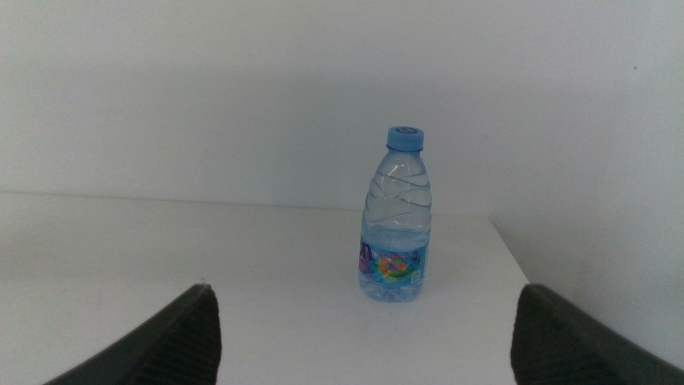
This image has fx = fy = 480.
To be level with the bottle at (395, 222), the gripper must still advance 11.8 inches.
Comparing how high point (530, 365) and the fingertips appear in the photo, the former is lower.
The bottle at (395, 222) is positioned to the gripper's right.
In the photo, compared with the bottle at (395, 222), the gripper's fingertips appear lower.
